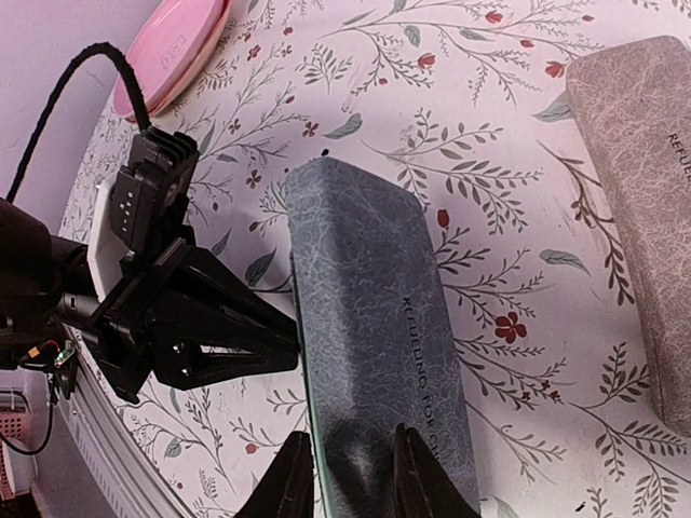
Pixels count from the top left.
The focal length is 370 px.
Find the distance between point 652,182 and the closed grey-brown case seen at 641,183. ~5 mm
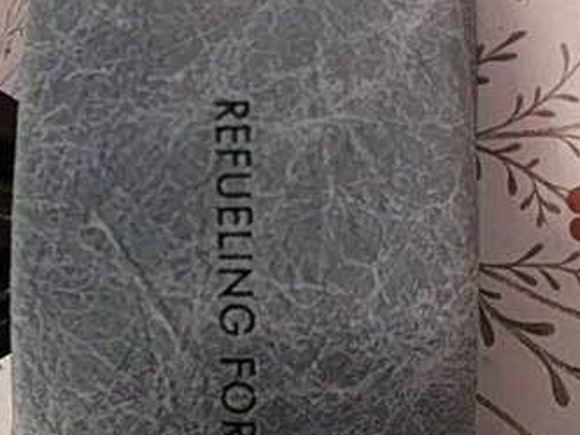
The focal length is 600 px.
Find the distance between point 179,299 and the lid seen at 244,241. ~11 mm
